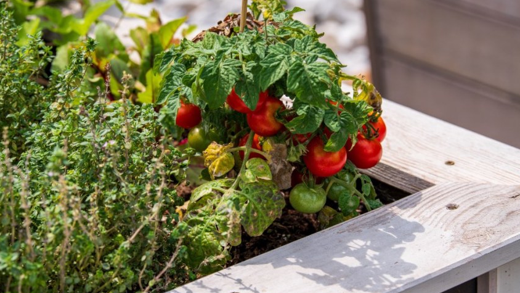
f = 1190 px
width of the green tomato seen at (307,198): 3.3 centimeters
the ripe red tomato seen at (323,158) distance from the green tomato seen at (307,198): 4.3 centimeters
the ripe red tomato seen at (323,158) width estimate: 3.6 centimeters
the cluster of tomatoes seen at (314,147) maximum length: 18.6 centimeters
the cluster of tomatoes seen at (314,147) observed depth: 107.9 centimeters
